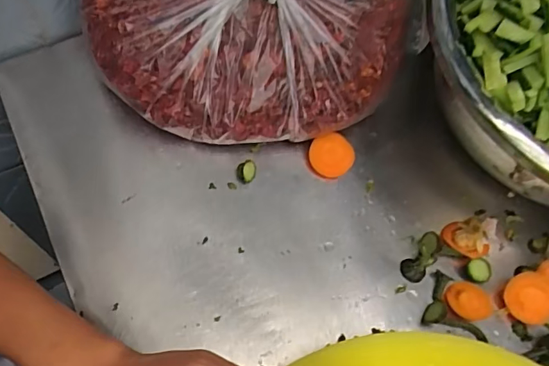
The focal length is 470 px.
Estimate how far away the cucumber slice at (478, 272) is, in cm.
41.4
